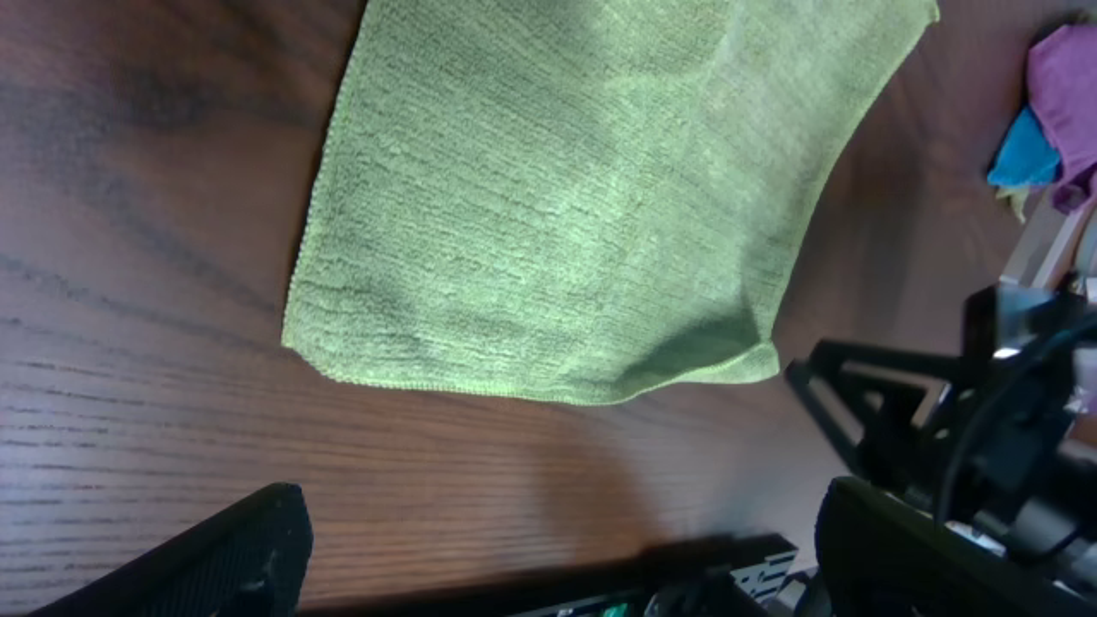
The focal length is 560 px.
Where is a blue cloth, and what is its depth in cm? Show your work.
Position in the image: (1025, 165)
Opposite edges: (1002, 142), (1056, 165)
Size in pixels = √((1056 − 1002)² + (165 − 142)²) = 59 px
Actual size ≈ 6.4 cm
Depth = focal length × actual size / size in pixels = 560 × 6.4 / 59 = 60.7 cm
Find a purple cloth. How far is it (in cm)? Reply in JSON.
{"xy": [1065, 53], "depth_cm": 54.5}
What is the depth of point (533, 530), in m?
0.320
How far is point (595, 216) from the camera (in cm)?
26.0
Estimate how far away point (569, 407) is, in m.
0.301
